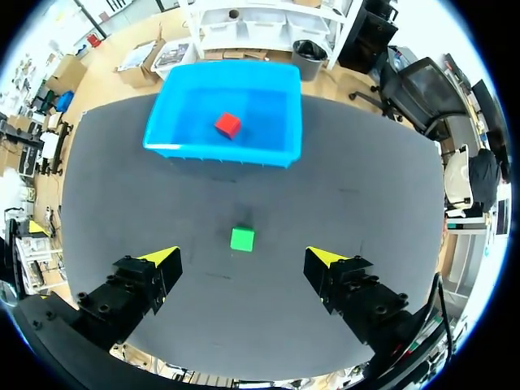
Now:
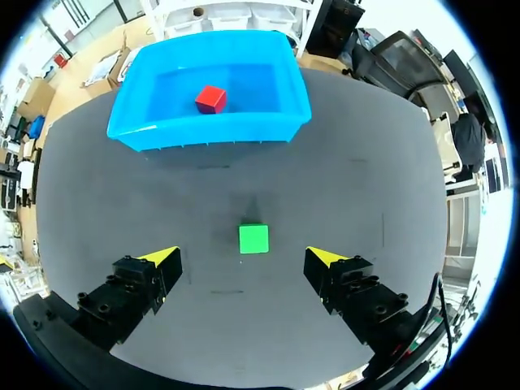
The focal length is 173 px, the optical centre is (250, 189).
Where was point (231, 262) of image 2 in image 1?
[225, 254]
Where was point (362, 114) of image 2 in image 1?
[364, 146]
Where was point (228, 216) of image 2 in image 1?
[229, 220]
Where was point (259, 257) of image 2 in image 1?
[246, 256]
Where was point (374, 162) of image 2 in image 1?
[365, 194]
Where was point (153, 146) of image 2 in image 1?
[178, 156]
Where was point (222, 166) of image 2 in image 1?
[230, 181]
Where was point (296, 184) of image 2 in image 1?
[286, 204]
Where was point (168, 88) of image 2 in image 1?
[195, 106]
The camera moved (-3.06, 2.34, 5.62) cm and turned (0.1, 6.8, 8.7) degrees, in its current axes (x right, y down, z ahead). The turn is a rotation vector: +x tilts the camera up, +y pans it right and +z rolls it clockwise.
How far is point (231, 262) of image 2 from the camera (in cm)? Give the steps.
Match in image 1: (225, 254)
Lens distortion: small
Without the rotation = (225, 254) rotated by (-0.1, -6.8, -8.7) degrees = (214, 260)
Disparity in x = 214 - 231 = -17 px
Pixels from centre = 214 - 250 = -36 px
Depth = (focal length · move right - pixels from centre · move ahead) / disparity = (173 · (-3.06) - (-36) · 5.62) / (-17) = (-529.38 - (-202.32)) / (-17) = -327.06 / (-17) = 19.2 cm
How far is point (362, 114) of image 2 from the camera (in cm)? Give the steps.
Match in image 1: (364, 146)
Lens distortion: too large to triangulate
Estimated depth ≈ 23.6 cm
